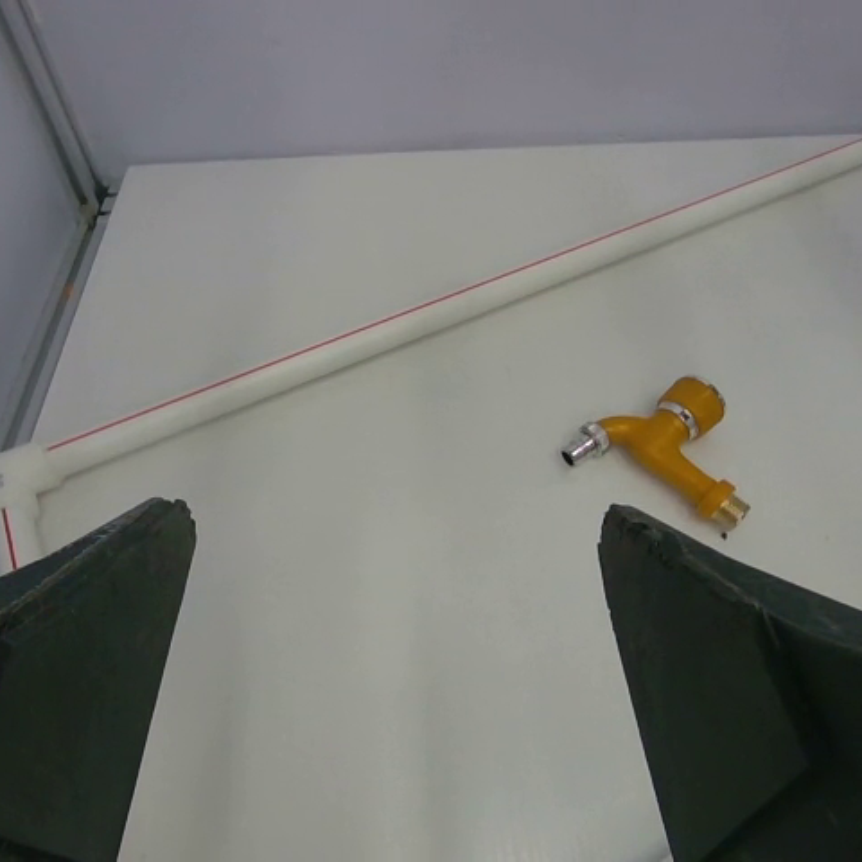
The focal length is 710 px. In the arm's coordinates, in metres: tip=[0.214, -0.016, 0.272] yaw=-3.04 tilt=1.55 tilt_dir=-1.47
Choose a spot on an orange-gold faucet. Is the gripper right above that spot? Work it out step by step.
Orange-gold faucet: pixel (688, 408)
Spot straight below the gripper: (416, 790)
Gap right in the picture ≈ 0.179 m
Gap up in the picture ≈ 0.215 m
Picture right, in the arm's axes = (cos(yaw), sin(yaw)) = (cos(-3.04), sin(-3.04)) = (-0.995, -0.101)
Picture up, in the arm's axes = (-sin(yaw), cos(yaw)) = (0.101, -0.995)
Move = gap right * picture right + gap up * picture up = 0.179 * (-0.995, -0.101) + 0.215 * (0.101, -0.995) = (-0.156, -0.232) m
Target = tip + move = (0.214, -0.016) + (-0.156, -0.232) = (0.058, -0.248) m
Length of the move = sqrt((-0.156)^2 + (-0.232)^2) = 0.280 m
Lined up (within 0.02 m)? 0.280 >= 0.02, so no
